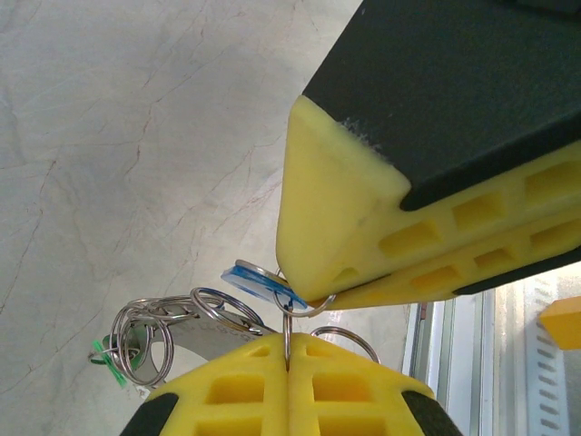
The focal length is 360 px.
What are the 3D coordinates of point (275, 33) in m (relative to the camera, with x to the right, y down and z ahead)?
(-0.010, -0.184, 0.350)

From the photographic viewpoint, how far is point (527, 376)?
0.941ft

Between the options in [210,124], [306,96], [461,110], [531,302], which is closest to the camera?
[461,110]

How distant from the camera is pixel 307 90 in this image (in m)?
0.071

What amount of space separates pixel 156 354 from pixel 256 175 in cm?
14.5

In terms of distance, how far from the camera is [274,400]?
0.062m

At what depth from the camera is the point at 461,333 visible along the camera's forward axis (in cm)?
28.4

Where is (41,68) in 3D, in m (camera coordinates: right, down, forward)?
(-0.181, -0.111, 0.261)

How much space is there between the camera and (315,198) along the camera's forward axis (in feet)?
0.218

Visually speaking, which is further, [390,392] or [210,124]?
[210,124]

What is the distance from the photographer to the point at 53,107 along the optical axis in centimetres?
25.2

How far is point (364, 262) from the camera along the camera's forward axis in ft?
0.216

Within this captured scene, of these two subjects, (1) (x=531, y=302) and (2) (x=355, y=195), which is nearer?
(2) (x=355, y=195)

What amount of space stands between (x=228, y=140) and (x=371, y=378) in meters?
0.245

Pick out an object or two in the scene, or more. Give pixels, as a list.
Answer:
- blue key (257, 279)
- keyring (201, 331)

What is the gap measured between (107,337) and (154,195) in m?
0.099

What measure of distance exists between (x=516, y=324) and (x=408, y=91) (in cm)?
32.3

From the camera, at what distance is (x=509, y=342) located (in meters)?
0.293
